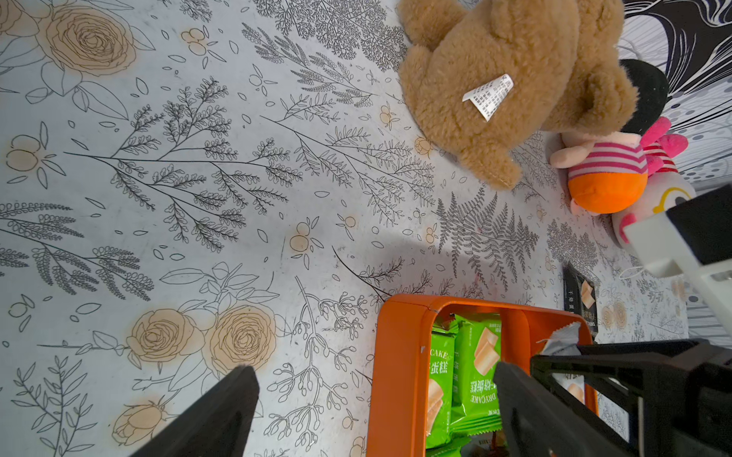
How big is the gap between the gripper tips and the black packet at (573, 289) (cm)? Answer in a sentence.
The distance from the fingertips to the black packet at (573, 289) is 32.7 cm.

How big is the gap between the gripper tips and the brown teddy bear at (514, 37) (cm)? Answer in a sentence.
The distance from the fingertips to the brown teddy bear at (514, 37) is 20.5 cm.

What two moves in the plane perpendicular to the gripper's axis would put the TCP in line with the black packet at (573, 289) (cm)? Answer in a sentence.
Aligning the claw with the black packet at (573, 289) in the end effector's frame takes 24.5 cm right and 11.2 cm down.

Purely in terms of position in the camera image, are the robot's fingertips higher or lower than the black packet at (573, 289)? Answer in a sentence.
In the camera image, the robot's fingertips appear lower than the black packet at (573, 289).

